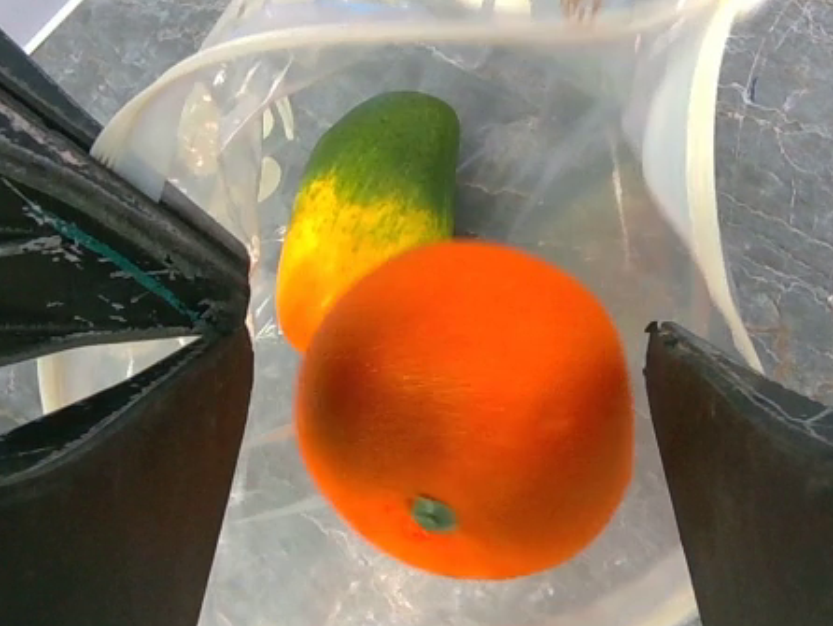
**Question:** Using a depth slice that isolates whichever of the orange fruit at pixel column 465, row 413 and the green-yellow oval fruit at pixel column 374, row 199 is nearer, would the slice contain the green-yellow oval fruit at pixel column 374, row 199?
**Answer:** No

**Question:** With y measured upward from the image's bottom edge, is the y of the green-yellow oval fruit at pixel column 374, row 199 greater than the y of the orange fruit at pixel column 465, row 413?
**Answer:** Yes

